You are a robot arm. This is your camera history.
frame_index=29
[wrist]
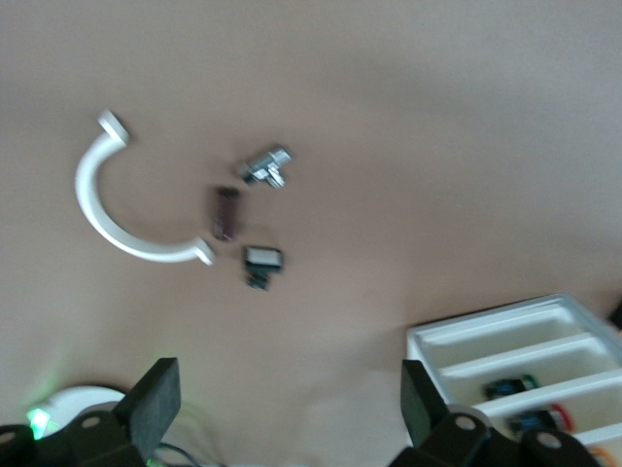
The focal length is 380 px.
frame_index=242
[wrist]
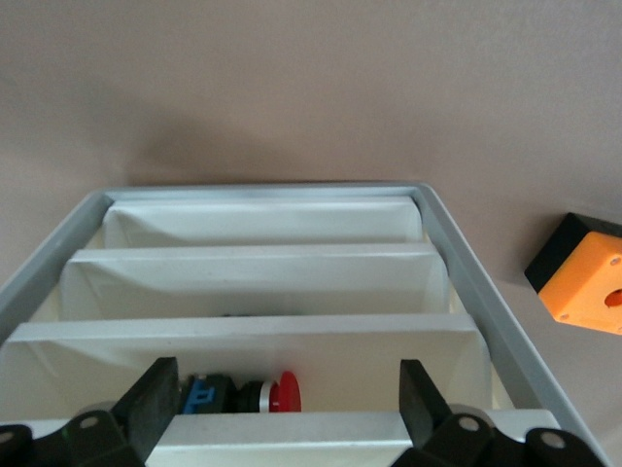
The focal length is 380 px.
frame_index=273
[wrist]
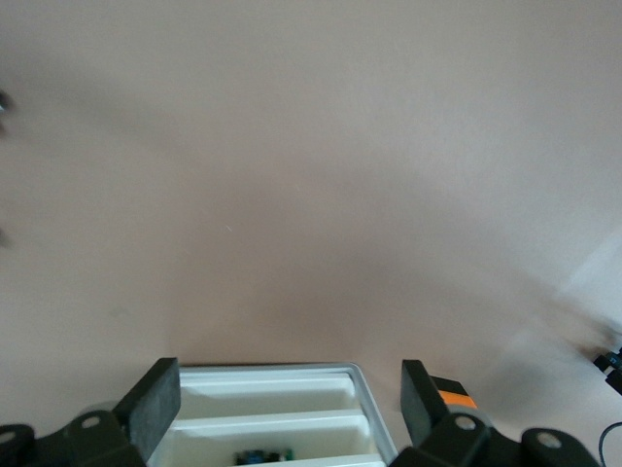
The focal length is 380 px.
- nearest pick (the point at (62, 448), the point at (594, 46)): the point at (62, 448)
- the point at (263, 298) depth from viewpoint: 503 mm
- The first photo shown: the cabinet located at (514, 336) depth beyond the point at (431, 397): 518 mm
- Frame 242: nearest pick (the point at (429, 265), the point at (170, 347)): the point at (170, 347)
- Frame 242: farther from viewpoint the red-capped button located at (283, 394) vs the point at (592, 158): the point at (592, 158)
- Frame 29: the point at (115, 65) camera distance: 364 mm
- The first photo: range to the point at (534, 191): 519 mm
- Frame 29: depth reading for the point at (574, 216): 554 mm
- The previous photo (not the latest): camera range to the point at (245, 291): 279 mm
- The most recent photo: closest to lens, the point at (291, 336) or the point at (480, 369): the point at (291, 336)
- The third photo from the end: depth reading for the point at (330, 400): 712 mm
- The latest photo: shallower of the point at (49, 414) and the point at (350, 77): the point at (350, 77)
